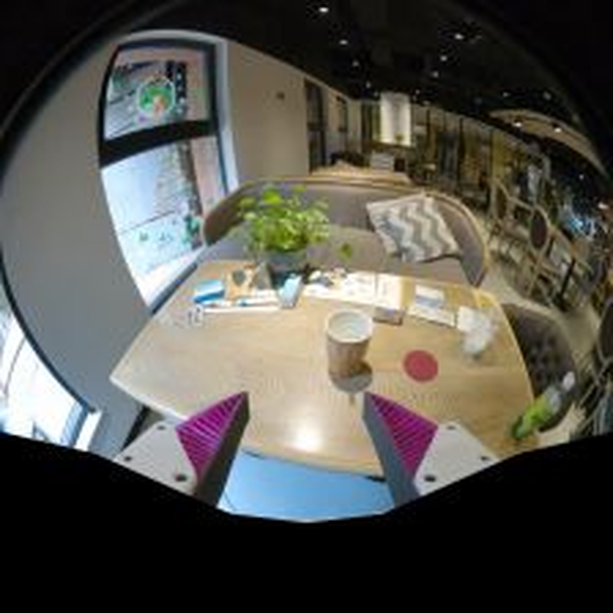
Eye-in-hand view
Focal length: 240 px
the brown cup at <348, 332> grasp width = 7.5 centimetres
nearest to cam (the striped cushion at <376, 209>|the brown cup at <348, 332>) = The brown cup
